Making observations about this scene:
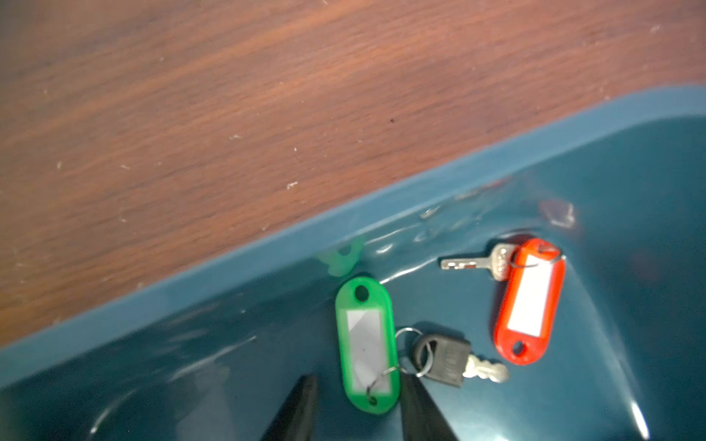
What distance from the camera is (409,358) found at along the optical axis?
0.096 m

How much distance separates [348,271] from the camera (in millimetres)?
91

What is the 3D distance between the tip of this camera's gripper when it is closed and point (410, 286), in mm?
40

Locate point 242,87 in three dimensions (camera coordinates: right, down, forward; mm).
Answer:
(-50, -64, 113)

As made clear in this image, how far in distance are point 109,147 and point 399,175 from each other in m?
0.128

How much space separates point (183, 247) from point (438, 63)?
0.453 feet

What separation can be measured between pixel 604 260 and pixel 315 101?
0.135 m

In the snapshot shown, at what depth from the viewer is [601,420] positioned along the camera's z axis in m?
0.097

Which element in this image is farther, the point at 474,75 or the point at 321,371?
the point at 474,75

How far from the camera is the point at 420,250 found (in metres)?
0.097

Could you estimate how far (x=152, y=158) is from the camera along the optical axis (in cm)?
10.8

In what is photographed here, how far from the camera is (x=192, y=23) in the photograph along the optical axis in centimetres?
11.5

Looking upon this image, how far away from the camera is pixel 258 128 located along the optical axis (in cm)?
11.1

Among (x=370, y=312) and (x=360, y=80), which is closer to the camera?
(x=370, y=312)

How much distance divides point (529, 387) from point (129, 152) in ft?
0.625

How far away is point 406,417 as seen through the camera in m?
0.071

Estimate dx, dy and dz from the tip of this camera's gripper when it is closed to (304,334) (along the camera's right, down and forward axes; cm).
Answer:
(-1.9, -1.6, 0.0)

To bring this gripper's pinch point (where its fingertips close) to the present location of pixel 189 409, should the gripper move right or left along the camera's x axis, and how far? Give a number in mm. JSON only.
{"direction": "left", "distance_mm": 62}

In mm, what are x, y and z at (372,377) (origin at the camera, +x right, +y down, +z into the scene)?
(7, 46, 88)

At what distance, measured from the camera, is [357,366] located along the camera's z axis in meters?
0.089

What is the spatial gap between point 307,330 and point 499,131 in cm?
11.7

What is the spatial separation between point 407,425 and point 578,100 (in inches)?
5.86

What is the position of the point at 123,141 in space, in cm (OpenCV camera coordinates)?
(-10.1, -4.0, 10.9)

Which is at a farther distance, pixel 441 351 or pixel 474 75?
pixel 474 75
